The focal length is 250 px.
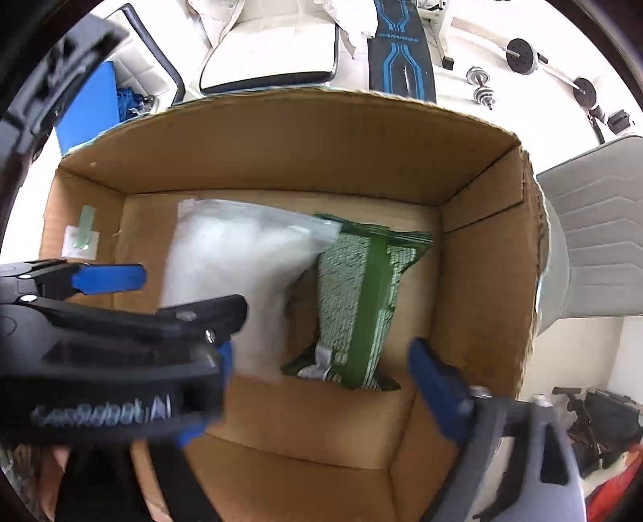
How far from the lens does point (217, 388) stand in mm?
62

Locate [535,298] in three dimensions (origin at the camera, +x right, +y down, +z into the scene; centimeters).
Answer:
(8.6, 1.2, 7.2)

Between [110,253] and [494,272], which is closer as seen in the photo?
[494,272]

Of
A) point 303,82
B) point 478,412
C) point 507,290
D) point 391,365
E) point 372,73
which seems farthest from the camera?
point 372,73

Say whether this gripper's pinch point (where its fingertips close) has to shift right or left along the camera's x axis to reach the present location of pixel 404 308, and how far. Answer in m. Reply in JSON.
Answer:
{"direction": "right", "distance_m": 0.053}

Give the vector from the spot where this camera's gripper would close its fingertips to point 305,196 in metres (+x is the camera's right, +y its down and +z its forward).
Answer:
(-0.013, -0.085, 0.035)

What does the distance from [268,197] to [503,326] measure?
0.16 m

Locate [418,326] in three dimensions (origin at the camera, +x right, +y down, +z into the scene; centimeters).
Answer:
(6.5, 4.0, 16.0)

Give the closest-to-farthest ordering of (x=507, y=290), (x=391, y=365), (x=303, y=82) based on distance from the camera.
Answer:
1. (x=507, y=290)
2. (x=391, y=365)
3. (x=303, y=82)

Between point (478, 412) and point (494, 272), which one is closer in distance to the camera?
point (478, 412)

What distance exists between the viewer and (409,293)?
0.16 meters

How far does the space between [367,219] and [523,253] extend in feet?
0.33

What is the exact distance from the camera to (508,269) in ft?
0.30

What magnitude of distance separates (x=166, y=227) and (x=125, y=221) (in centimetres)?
6.0

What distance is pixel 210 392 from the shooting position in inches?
2.34

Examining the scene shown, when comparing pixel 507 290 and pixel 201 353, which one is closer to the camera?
pixel 201 353

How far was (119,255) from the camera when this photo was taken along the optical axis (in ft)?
0.57

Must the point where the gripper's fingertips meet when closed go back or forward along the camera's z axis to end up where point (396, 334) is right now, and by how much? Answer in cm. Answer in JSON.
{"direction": "forward", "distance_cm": 3.1}

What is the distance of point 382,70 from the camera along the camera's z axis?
0.69 metres

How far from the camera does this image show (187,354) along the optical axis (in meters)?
0.06

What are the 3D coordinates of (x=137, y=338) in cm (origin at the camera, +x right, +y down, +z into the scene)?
(-5.9, 2.2, 6.0)

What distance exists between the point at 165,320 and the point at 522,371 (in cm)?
13.9

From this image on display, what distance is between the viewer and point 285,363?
0.14 meters

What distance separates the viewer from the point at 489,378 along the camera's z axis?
0.09m

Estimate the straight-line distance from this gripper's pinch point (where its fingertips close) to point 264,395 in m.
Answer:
0.09

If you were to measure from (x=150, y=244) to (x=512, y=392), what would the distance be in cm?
25.8

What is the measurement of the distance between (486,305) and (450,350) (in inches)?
1.63
